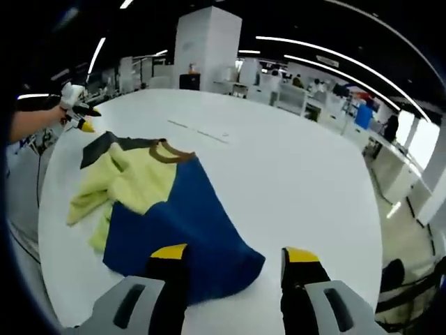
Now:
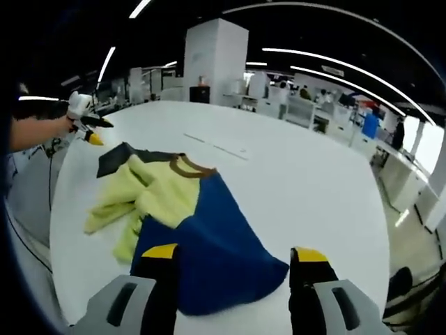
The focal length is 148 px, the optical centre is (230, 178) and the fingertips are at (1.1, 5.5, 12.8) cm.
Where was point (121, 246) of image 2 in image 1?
[96, 235]
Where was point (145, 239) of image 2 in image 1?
[115, 226]
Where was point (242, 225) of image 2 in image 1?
[219, 213]
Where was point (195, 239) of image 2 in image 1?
[165, 227]
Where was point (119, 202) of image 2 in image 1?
[96, 191]
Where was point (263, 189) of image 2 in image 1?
[243, 174]
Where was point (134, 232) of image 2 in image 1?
[107, 220]
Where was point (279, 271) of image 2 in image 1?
[255, 264]
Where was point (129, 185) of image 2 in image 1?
[107, 173]
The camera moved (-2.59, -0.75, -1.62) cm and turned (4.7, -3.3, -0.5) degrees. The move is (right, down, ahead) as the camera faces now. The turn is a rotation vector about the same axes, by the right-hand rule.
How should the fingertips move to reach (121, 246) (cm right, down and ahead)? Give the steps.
Same point in image 1: (96, 235)
Lens distortion: too large to triangulate
Depth by eye ≈ 16.1 cm
Right of the camera ≈ -16.4 cm
Down from the camera ≈ 10.3 cm
From the fingertips = (right, down, depth) - fingertips = (-16.4, 10.3, 16.1) - (1.1, 5.5, 12.8) = (-17.5, 4.8, 3.3) cm
Between the fingers? no
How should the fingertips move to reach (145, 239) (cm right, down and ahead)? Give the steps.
Same point in image 1: (115, 226)
Lens distortion: too large to triangulate
Depth by eye ≈ 15.2 cm
Right of the camera ≈ -10.6 cm
Down from the camera ≈ 7.6 cm
From the fingertips = (right, down, depth) - fingertips = (-10.6, 7.6, 15.2) - (1.1, 5.5, 12.8) = (-11.7, 2.1, 2.4) cm
Between the fingers? no
